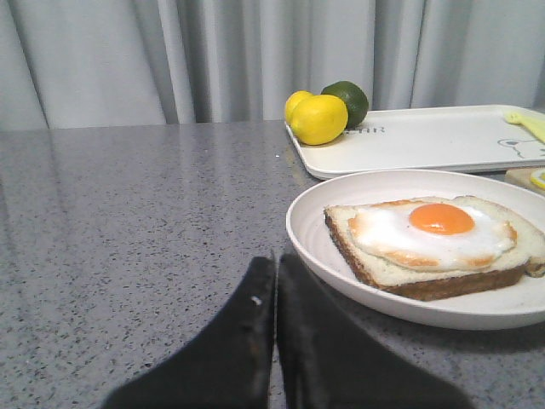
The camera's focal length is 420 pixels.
what is distance between the point at (32, 268) and the point at (410, 285)
Use inches. Return JSON.
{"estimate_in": 10.0}

what is distance between the point at (97, 58) and the point at (41, 374)
Use inches. Return JSON.
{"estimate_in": 21.7}

what is distance between the point at (364, 333) and the point at (84, 73)
Use inches. Return JSON.
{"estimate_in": 27.2}

The point at (32, 268) or the point at (486, 299), which one's closer? Return JSON.
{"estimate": "point at (486, 299)"}

what is distance of the point at (364, 333) to the camera
Use inches. Return JSON.
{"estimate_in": 3.0}

